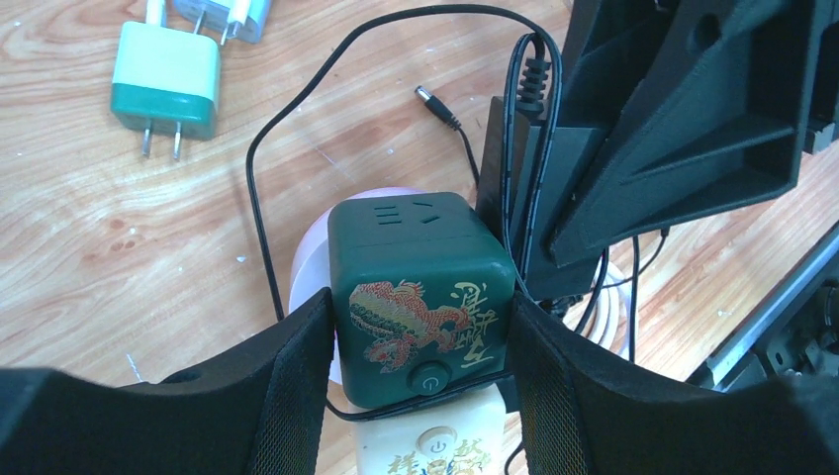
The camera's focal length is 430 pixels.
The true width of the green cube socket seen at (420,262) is 5.4 cm.
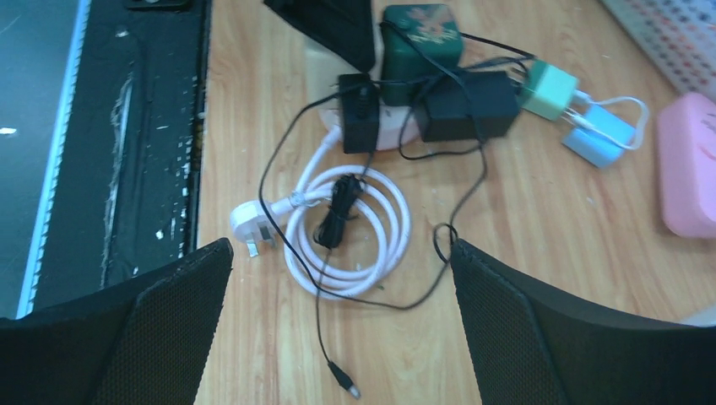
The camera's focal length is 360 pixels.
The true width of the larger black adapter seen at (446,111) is 5.0 cm.
